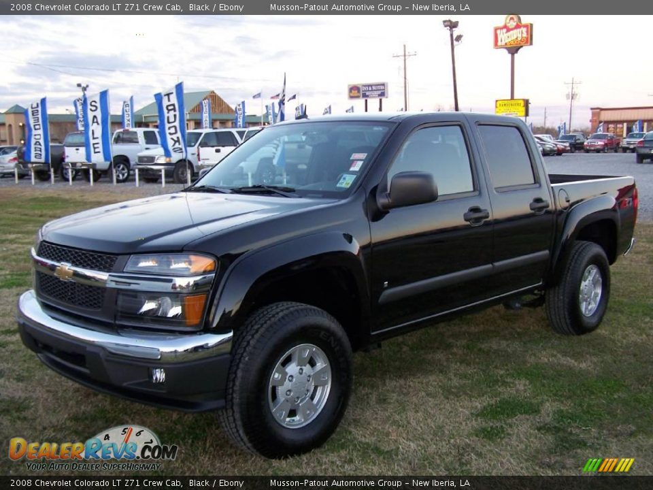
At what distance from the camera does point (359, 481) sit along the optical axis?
3.05 meters

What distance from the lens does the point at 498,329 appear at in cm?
548

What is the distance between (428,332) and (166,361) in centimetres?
299

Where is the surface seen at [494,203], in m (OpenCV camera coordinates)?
(1.16, -0.29, 4.38)

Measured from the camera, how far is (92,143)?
22.1 meters

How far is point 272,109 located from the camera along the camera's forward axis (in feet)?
137

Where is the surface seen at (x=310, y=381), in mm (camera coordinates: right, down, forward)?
(-83, 709, 3295)

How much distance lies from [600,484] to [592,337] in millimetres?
2386

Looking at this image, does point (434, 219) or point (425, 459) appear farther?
point (434, 219)

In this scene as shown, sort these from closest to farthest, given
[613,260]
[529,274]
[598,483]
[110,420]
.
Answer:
[598,483]
[110,420]
[529,274]
[613,260]

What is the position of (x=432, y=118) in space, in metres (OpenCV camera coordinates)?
(0.70, -0.84, 4.21)

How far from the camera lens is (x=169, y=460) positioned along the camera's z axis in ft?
10.6

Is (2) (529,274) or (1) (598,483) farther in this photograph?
(2) (529,274)

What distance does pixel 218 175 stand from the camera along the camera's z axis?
14.8 feet

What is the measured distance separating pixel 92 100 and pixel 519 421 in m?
21.5

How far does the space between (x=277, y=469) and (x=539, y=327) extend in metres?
3.25

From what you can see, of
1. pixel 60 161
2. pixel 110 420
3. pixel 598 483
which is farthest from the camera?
pixel 60 161

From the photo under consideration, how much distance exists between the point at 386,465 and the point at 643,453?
4.44ft

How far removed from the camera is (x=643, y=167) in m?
27.6

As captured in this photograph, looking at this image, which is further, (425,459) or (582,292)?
(582,292)

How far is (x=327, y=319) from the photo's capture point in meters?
3.29

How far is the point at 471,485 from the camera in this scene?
3018 millimetres

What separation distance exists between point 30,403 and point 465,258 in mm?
2872
